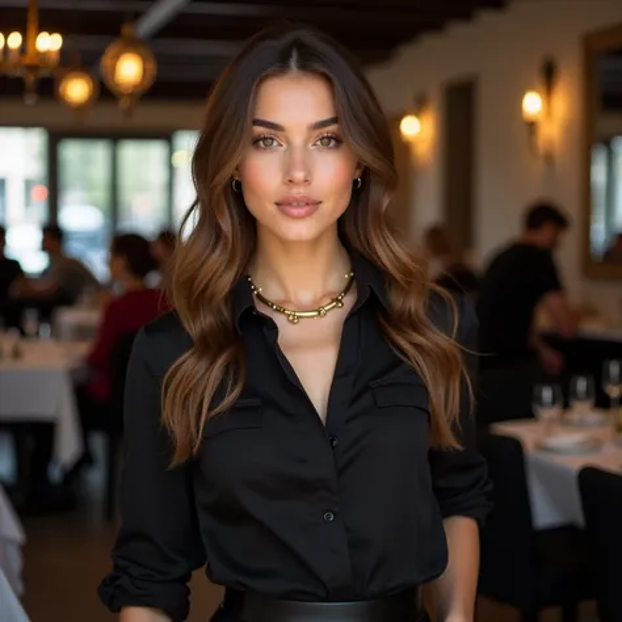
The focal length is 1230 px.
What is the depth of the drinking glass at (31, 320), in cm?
803.1
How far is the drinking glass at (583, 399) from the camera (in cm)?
463.7
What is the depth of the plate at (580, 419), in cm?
471.5
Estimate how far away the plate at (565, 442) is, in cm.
418.8
